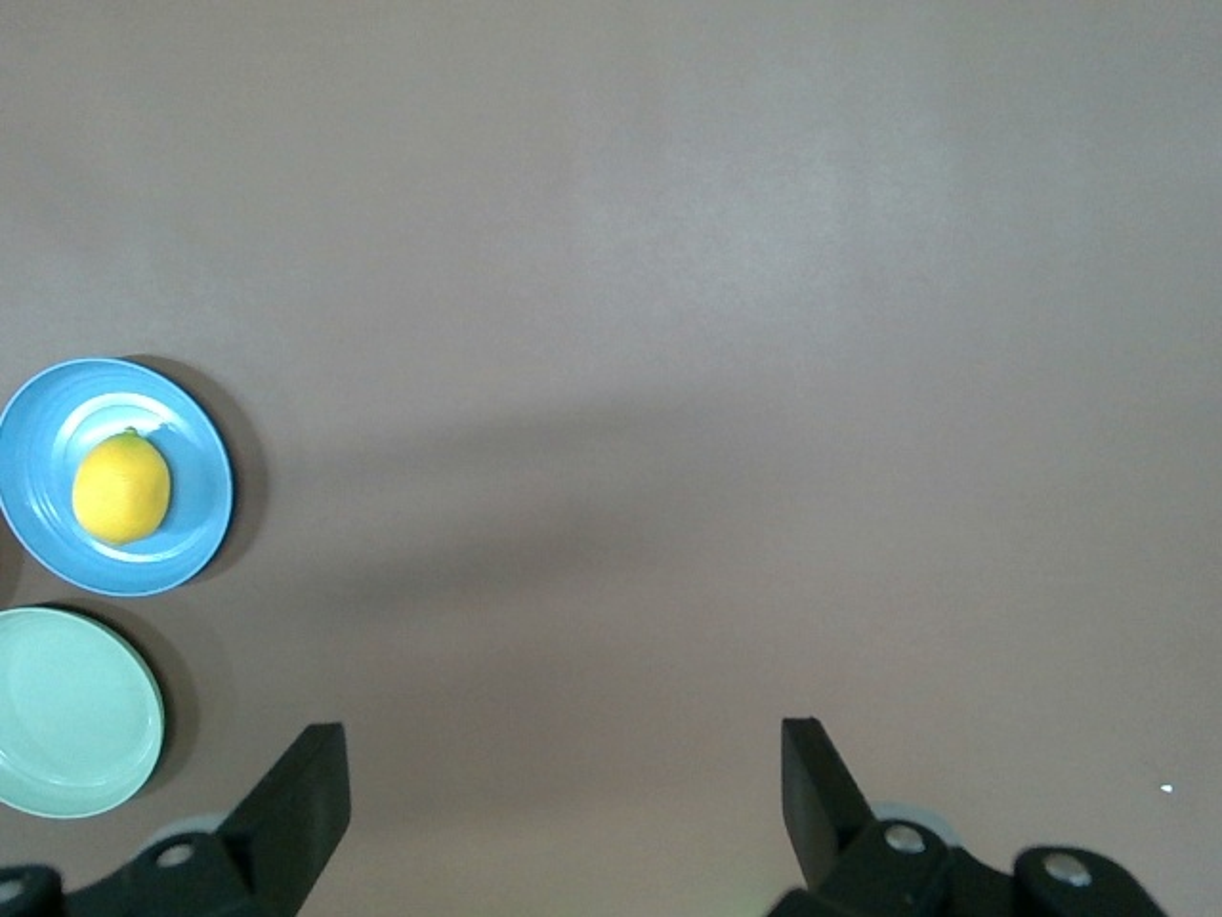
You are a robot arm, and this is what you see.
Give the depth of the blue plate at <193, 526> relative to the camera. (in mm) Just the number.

614

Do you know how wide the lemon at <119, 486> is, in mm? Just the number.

79

